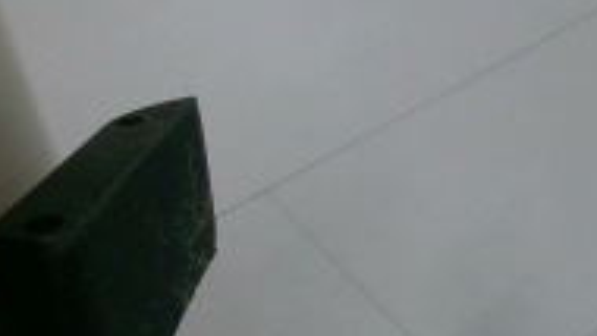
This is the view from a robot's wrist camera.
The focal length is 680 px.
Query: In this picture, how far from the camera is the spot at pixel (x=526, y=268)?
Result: It's roughly 17.9 cm from the lens.
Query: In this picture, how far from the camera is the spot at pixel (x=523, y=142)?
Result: It's roughly 21.4 cm from the lens.
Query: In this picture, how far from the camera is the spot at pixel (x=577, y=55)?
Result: It's roughly 24.6 cm from the lens.
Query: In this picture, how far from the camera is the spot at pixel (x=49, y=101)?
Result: It's roughly 23.2 cm from the lens.
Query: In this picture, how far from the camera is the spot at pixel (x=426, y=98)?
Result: It's roughly 22.9 cm from the lens.
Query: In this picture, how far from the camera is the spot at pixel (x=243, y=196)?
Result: It's roughly 20.1 cm from the lens.
